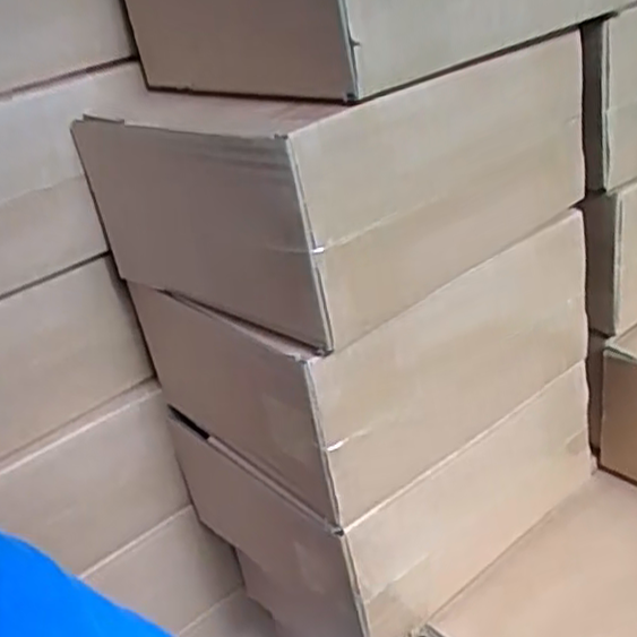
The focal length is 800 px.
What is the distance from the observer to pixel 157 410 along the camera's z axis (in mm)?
665

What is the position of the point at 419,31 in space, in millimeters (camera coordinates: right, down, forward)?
(50, -143, 393)

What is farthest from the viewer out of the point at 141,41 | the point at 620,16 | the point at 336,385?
the point at 141,41

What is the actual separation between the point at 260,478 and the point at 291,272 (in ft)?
0.620

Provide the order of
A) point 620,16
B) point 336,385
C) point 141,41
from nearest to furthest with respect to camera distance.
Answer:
1. point 336,385
2. point 620,16
3. point 141,41

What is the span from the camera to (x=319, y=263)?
1.339 feet

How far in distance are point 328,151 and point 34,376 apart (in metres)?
0.336

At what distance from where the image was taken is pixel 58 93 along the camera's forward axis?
532 millimetres

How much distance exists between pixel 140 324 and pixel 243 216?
0.222 m

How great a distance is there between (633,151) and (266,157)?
316mm

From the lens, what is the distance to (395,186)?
422 mm

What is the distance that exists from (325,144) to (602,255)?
0.290 metres

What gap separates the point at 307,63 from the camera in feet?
1.752

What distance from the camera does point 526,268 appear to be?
21.23 inches

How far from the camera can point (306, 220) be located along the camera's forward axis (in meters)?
0.402

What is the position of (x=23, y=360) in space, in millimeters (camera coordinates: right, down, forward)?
(-222, 32, 606)

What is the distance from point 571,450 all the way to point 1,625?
546mm

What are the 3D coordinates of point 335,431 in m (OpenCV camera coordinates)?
(0.010, 0.067, 0.472)

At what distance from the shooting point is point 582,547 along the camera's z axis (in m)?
0.625

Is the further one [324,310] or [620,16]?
[620,16]

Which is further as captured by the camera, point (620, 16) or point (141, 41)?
point (141, 41)

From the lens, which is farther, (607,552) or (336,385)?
(607,552)

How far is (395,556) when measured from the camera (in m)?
0.538
